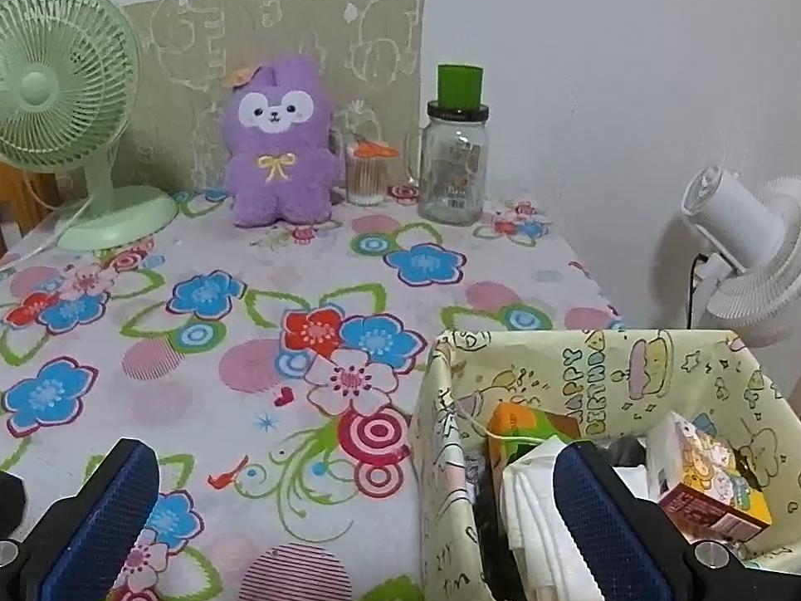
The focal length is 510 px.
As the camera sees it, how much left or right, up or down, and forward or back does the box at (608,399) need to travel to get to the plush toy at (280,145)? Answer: Left 23.5 cm, up 24.1 cm, forward 30.6 cm
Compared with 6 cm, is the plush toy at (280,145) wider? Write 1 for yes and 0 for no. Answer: 1
